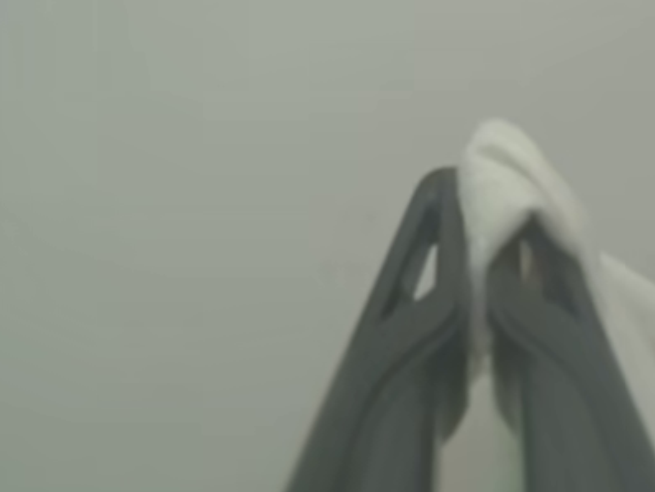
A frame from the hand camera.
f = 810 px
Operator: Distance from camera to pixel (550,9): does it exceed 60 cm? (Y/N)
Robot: N.
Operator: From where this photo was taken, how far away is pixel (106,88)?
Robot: About 48.0 cm.
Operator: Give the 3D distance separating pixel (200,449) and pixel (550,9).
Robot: About 33.3 cm.
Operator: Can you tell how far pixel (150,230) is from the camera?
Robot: About 49.6 cm.
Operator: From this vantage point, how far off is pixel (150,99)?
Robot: About 47.9 cm.
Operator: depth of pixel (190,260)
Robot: About 49.8 cm.
